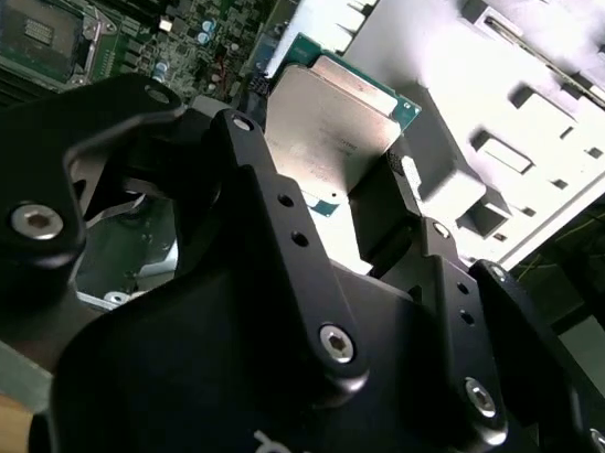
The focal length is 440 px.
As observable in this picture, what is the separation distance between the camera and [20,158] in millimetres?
70

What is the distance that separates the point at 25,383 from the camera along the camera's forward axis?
6.0 centimetres

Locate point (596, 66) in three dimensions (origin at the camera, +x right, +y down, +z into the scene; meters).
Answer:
(0.236, -0.129, 0.353)

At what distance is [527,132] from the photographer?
0.39 m

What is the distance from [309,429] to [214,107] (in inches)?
3.72

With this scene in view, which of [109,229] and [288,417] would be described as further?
[109,229]

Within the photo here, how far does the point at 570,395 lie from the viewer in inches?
3.77

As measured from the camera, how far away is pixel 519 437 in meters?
0.09

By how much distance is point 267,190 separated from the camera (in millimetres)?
90

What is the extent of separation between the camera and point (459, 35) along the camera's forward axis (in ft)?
1.10

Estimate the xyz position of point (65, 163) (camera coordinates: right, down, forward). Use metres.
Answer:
(-0.041, -0.011, 0.074)

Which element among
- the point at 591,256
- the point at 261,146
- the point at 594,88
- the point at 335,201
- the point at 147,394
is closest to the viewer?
the point at 147,394

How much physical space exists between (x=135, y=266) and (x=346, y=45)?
23.6 centimetres

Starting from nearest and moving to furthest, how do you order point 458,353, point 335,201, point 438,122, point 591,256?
point 458,353, point 335,201, point 438,122, point 591,256

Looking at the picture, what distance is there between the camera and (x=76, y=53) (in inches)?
12.84

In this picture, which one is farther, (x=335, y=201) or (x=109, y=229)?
(x=109, y=229)

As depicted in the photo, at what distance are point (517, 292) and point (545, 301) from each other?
188.8 cm

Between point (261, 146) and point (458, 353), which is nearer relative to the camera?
point (458, 353)

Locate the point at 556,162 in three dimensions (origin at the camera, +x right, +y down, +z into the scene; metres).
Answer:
(0.240, -0.061, 0.417)

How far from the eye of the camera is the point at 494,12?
30.4cm

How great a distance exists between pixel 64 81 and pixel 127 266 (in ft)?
0.53

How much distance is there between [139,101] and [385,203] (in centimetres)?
8.3

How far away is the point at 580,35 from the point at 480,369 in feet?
1.17
